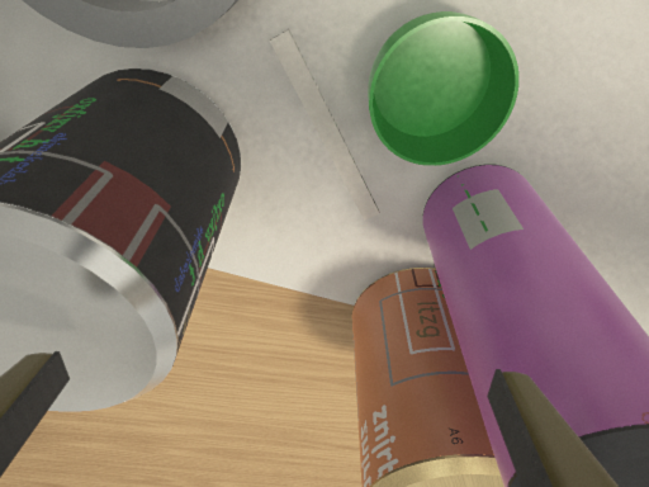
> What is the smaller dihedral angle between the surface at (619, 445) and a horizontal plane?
45 deg
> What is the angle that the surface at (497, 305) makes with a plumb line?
0 deg
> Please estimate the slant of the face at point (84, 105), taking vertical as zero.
0 deg
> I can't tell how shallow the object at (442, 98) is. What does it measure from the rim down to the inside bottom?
0.8 inches
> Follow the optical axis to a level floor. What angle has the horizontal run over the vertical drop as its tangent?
37 deg
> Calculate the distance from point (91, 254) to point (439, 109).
5.6 inches
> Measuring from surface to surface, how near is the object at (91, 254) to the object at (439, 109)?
2.3 inches
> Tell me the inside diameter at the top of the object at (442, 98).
2.0 inches
